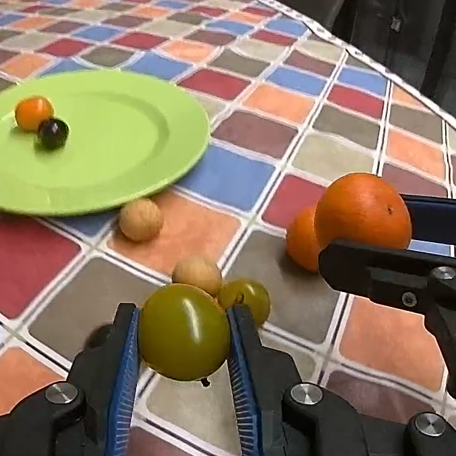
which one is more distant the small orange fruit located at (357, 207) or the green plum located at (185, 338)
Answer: the small orange fruit
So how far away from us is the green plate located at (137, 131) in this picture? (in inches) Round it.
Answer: around 14 in
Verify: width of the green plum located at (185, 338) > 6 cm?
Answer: no
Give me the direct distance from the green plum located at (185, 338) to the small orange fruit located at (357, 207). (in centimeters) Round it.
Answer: around 8 cm
